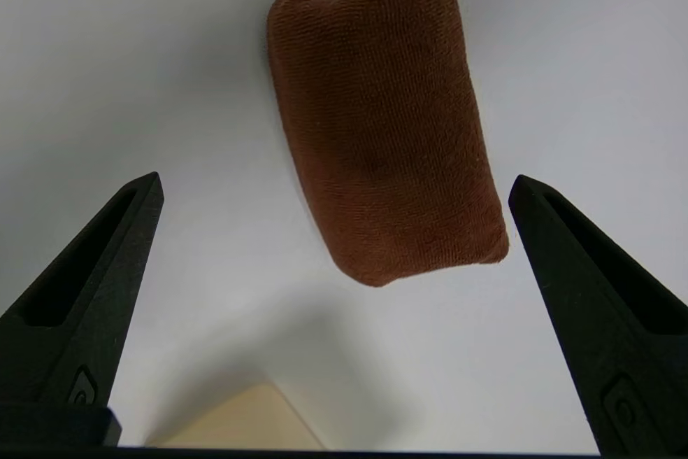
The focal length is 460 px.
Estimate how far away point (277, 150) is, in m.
0.208
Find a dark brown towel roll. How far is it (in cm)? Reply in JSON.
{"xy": [364, 34], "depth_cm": 14.7}
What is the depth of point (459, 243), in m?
0.177
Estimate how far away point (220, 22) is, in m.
0.184
